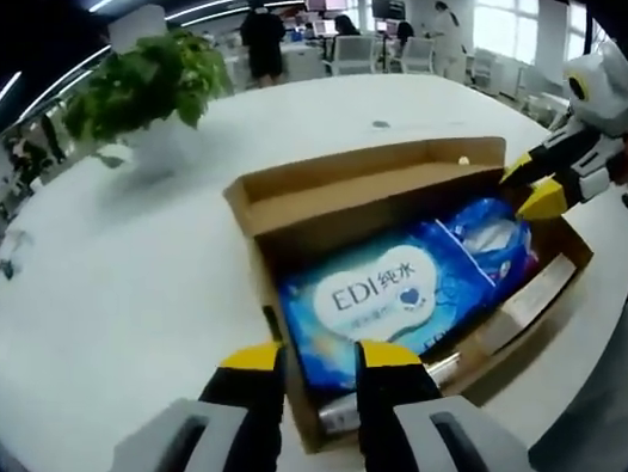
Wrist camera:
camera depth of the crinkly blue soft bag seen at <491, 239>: 8.6 inches.
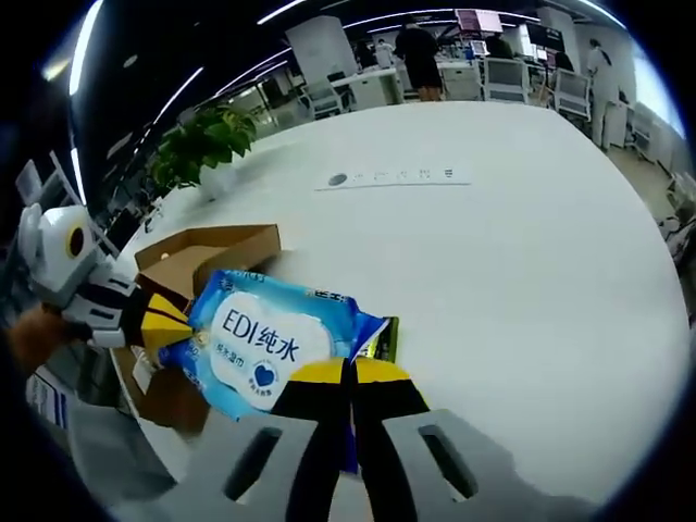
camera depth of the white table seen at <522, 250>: 8.3 inches.
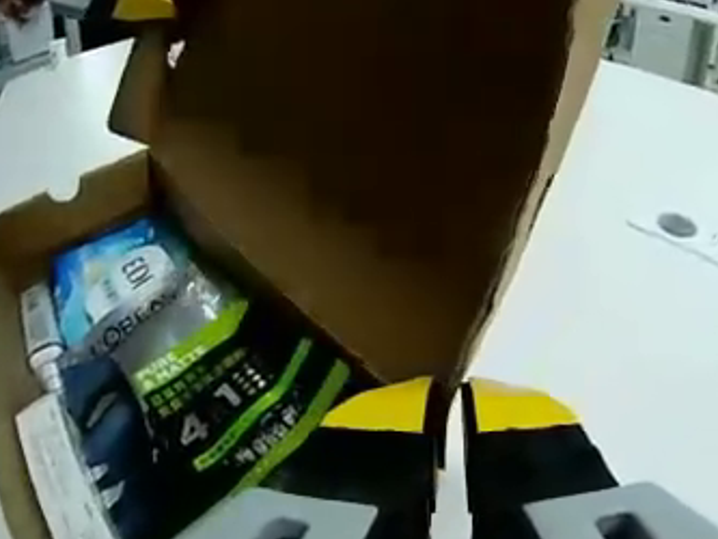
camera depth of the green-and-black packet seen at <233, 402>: 7.1 inches.
